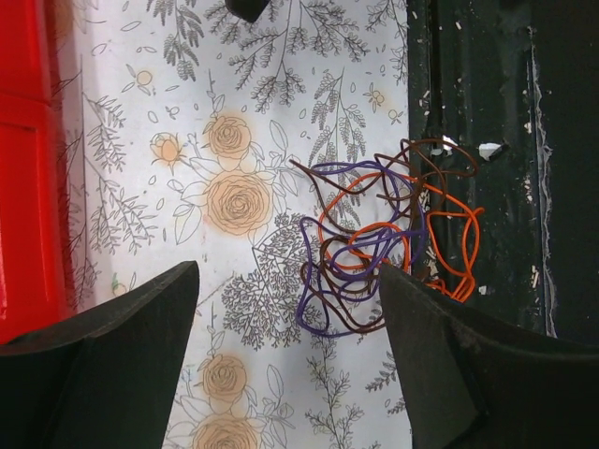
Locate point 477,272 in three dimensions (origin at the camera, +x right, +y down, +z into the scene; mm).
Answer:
(119, 29, 235)

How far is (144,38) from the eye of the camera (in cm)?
22.9

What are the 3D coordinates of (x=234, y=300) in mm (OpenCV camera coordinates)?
(-35, 44, 222)

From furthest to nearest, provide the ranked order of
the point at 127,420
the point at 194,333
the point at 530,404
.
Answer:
1. the point at 194,333
2. the point at 127,420
3. the point at 530,404

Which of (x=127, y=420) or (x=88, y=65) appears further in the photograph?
(x=88, y=65)

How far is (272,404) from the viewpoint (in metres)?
0.22

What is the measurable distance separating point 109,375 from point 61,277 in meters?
0.14

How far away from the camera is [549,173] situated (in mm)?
237

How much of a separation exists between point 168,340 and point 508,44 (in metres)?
0.28

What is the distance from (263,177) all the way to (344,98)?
7.3 centimetres

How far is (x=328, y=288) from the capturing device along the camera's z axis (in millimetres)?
225

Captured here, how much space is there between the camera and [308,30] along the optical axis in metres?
0.23

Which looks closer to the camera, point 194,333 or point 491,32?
point 194,333

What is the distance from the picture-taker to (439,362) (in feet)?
0.29

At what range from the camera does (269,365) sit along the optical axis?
221mm

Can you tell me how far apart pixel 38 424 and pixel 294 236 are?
6.87 inches

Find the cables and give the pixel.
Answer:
[384,238]

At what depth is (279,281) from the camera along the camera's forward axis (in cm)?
22.4
